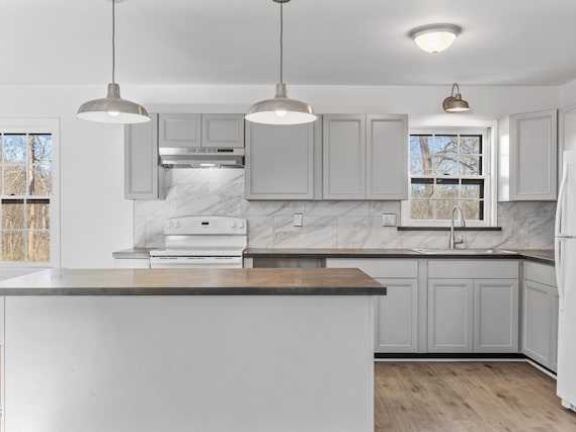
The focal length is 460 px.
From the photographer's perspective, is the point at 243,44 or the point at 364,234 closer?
the point at 243,44

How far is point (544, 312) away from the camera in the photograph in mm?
3556

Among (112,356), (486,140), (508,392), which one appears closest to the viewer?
(112,356)

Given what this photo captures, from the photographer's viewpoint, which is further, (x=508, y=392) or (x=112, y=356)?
(x=508, y=392)

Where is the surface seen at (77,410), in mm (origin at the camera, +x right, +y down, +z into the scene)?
(-1010, 932, 2175)

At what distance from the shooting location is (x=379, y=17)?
2890 mm

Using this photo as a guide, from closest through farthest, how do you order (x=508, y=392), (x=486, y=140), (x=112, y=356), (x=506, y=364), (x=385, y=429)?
1. (x=112, y=356)
2. (x=385, y=429)
3. (x=508, y=392)
4. (x=506, y=364)
5. (x=486, y=140)

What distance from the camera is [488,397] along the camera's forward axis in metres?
3.14

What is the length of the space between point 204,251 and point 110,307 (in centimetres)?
169

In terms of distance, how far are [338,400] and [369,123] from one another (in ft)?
8.70

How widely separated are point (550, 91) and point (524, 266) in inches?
71.6

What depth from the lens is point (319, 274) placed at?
8.18 ft

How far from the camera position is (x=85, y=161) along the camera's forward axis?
4375mm

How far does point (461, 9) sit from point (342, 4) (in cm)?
72

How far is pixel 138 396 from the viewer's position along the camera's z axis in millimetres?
2185

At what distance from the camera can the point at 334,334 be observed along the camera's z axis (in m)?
2.20

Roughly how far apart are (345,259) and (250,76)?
1.85 meters

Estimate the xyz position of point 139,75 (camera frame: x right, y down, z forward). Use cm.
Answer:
(-133, -126, 407)

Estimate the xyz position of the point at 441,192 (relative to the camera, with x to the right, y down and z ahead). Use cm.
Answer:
(155, -23, 461)

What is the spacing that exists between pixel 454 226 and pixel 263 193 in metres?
1.88

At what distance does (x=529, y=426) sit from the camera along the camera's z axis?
2.71 meters

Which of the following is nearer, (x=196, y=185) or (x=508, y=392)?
(x=508, y=392)

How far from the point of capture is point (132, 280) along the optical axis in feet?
7.46
